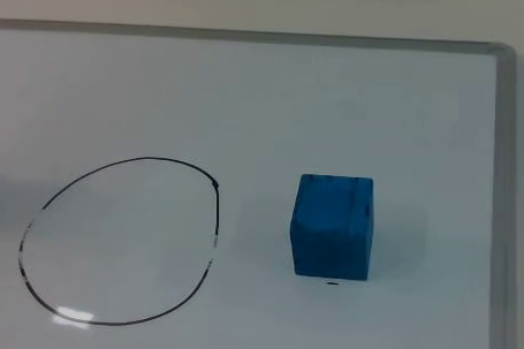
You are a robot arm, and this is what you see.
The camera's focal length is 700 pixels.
How broad is the blue cube at [332, 227] in millimetres? Use a full sentence.
The real width of the blue cube at [332, 227] is roughly 51 mm.
So which is further, the blue cube at [332, 227] or the hand-drawn black circle at [116, 242]? Use a full sentence.
Measured from the camera, the farther of the blue cube at [332, 227] and the hand-drawn black circle at [116, 242] is the hand-drawn black circle.
